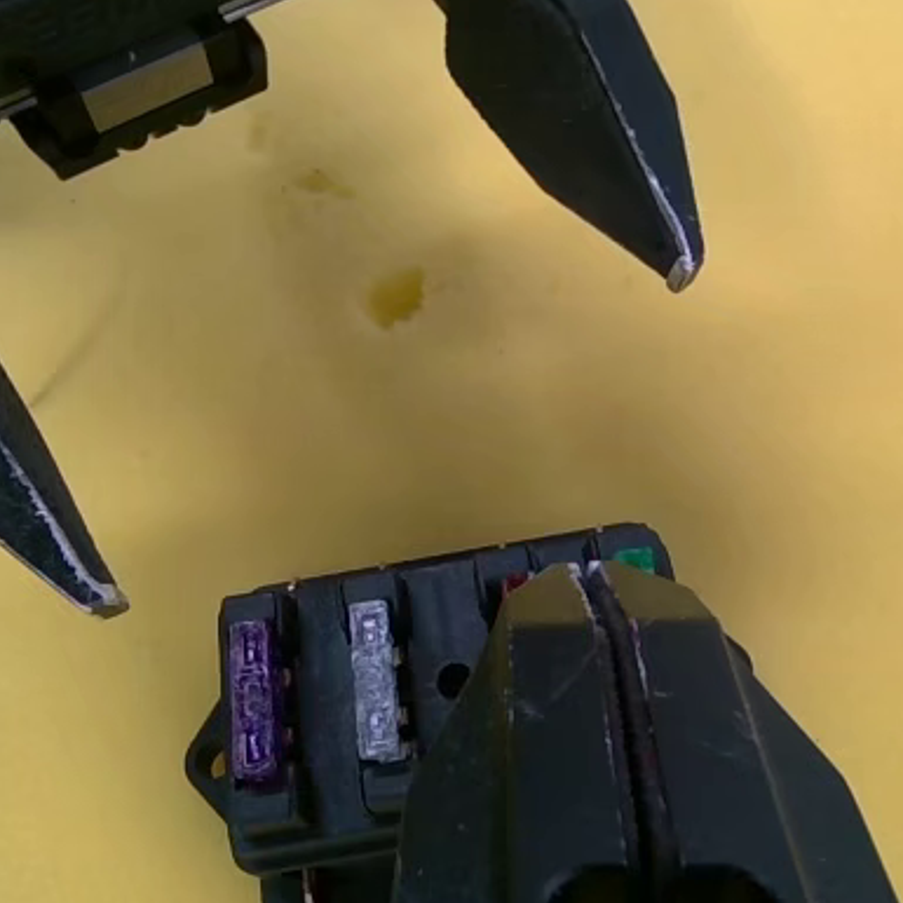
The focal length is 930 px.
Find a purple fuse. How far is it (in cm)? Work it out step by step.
Position in the image: (259, 716)
Opposite edges: (255, 622), (259, 784)
Span in the image = sqrt((259 - 255)^2 + (784 - 622)^2) = 162 px
Actual span: about 2.1 cm
Depth = focal length * actual span / span in the image = 930 * 2.1 / 162 = 12.1 cm
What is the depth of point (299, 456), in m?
0.156
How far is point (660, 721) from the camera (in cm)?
6.9
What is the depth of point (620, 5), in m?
0.110
